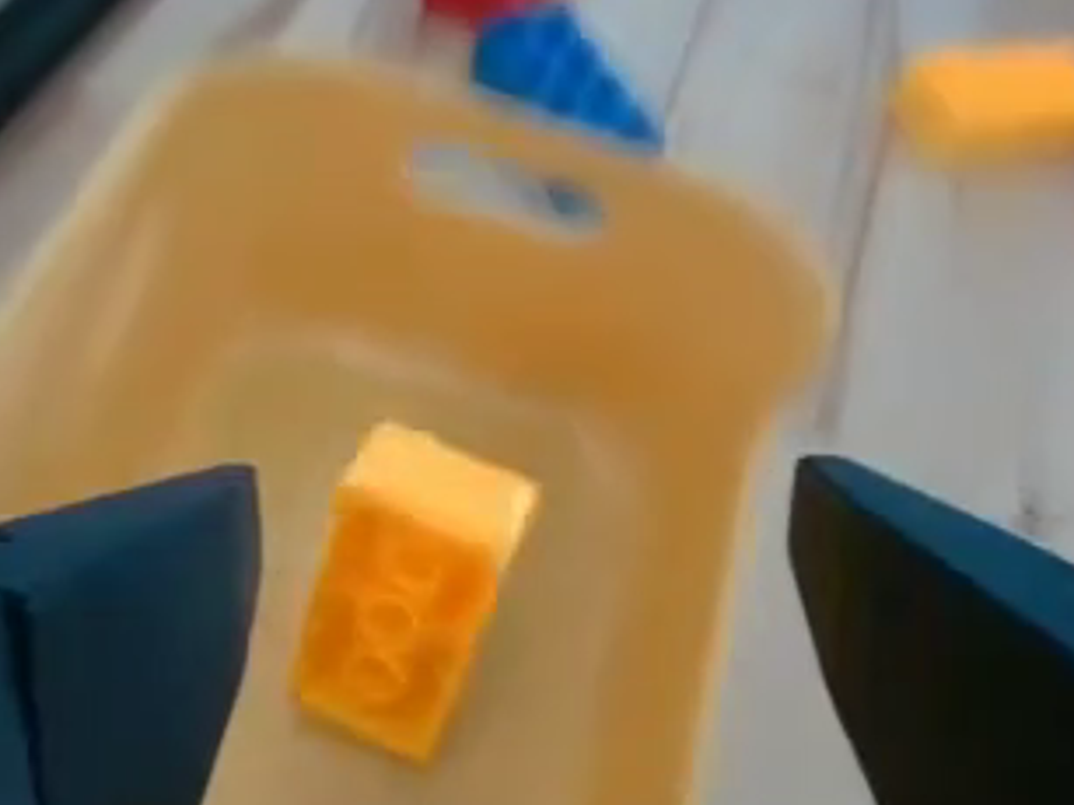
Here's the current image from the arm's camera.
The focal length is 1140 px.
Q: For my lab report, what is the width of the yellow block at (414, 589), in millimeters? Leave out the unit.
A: 33
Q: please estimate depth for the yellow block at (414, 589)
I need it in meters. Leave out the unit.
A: 0.208
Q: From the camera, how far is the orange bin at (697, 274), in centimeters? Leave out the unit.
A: 23.7
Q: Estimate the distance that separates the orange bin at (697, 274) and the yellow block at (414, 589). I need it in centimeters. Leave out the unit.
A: 8.8
